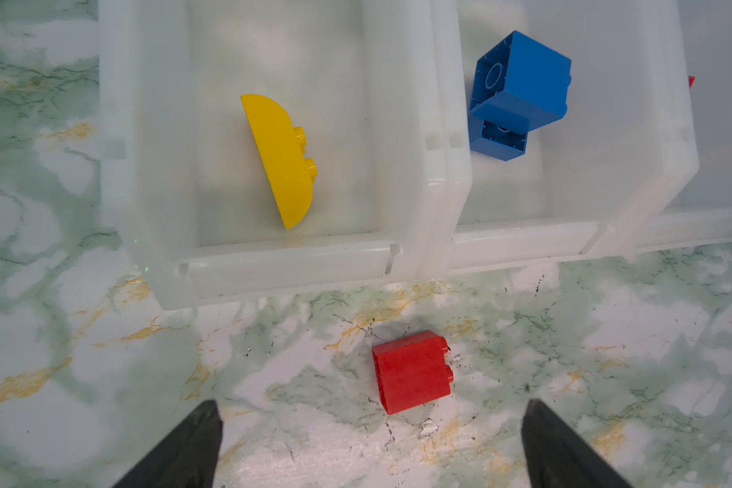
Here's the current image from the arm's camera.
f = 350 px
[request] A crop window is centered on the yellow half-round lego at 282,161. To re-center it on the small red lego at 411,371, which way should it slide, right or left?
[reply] right
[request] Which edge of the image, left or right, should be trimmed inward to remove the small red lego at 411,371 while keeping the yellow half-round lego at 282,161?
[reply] right
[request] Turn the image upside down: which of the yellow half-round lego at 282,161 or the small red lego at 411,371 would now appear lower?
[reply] the yellow half-round lego
